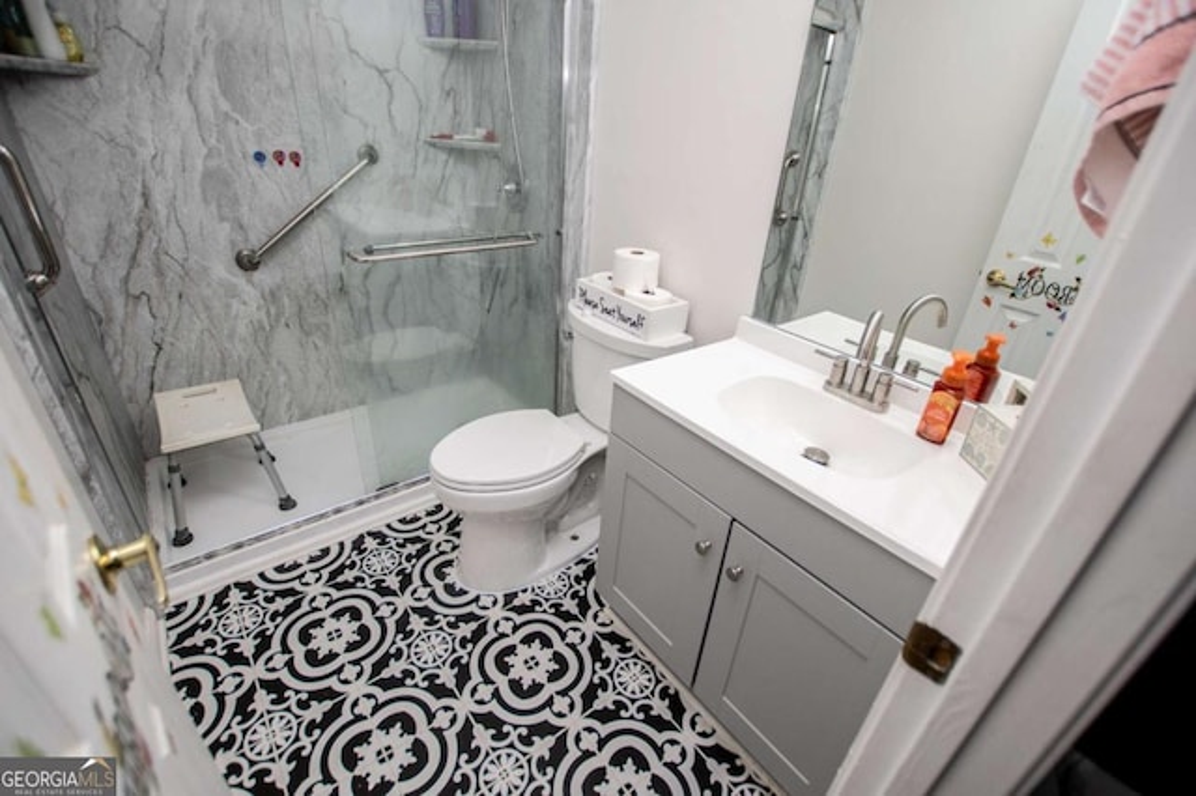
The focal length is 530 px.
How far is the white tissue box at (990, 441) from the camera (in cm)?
96.5
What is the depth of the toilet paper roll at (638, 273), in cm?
164.4
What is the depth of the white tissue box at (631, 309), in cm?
162.1
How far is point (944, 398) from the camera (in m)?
1.08
